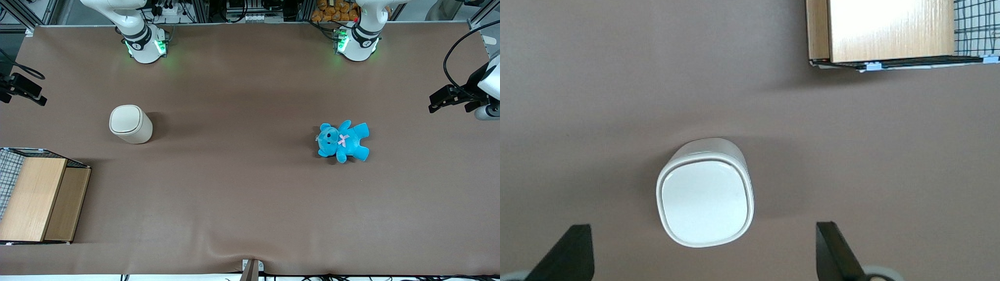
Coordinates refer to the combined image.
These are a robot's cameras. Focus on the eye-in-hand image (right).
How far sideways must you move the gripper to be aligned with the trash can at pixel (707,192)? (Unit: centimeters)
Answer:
left 2.6
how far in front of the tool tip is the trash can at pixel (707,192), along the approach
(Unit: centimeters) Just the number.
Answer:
35.0
